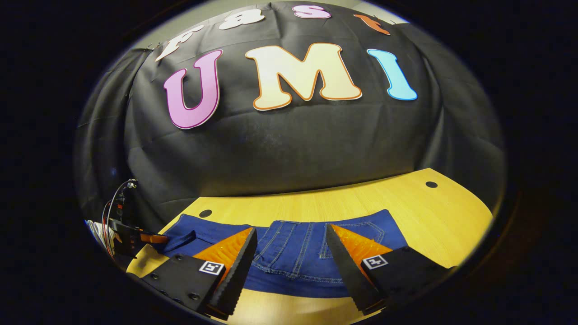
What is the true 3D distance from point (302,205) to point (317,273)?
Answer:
~0.275 metres
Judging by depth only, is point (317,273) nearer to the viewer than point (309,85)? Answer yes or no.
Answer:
yes
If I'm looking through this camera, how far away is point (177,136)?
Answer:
~0.417 metres
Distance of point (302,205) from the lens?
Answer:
~0.444 metres
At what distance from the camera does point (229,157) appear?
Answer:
~0.464 metres
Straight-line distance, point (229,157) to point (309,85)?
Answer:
~0.377 metres
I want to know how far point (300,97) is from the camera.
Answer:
~0.387 metres
